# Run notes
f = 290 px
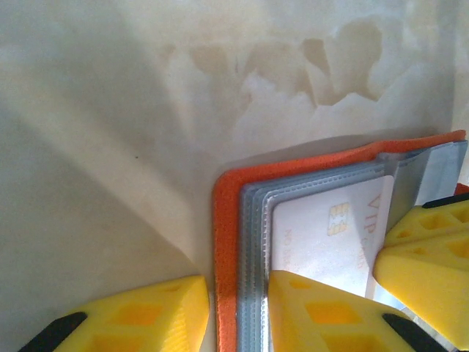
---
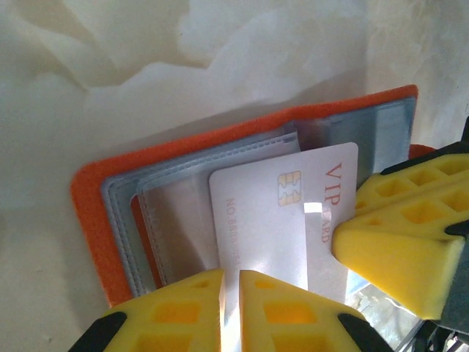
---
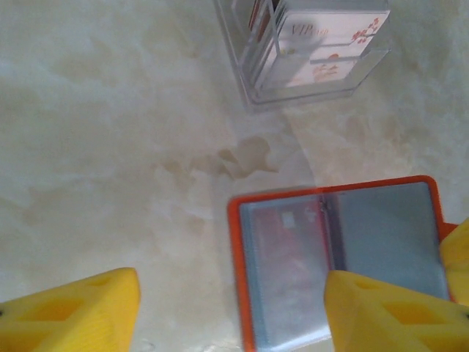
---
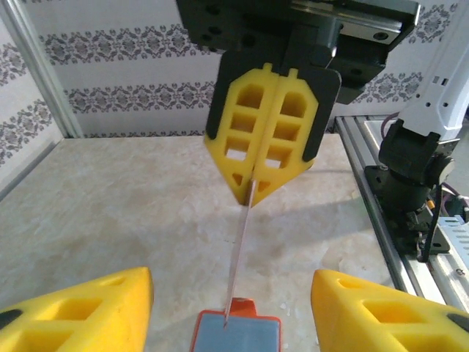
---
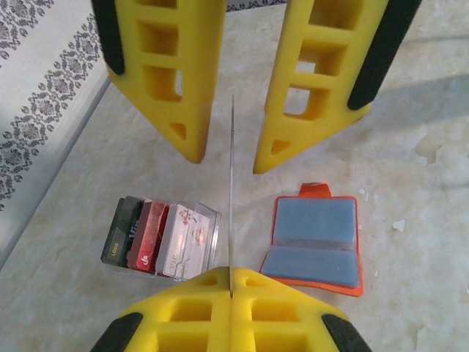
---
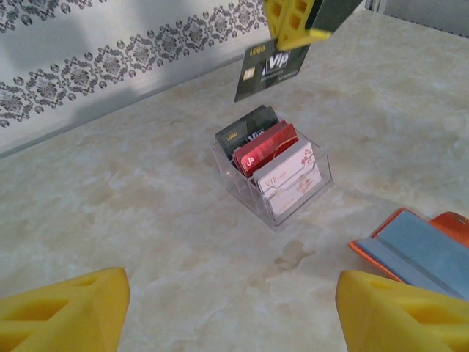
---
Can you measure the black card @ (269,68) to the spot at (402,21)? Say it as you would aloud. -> six hundred fourteen millimetres
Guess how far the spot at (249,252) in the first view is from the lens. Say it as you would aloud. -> eighty-six millimetres
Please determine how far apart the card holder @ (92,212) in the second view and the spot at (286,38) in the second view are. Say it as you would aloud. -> eighty-five millimetres
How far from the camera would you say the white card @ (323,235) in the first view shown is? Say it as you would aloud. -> ninety-six millimetres
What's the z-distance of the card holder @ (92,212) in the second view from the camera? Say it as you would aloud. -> seventy-four millimetres
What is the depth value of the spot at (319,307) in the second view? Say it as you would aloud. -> sixty-seven millimetres
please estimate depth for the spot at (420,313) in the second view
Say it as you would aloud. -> ninety-four millimetres
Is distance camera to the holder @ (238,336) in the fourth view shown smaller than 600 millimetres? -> yes
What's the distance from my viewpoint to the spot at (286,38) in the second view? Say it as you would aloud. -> one hundred one millimetres
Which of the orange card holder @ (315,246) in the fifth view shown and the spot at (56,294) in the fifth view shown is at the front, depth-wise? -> the orange card holder @ (315,246) in the fifth view shown
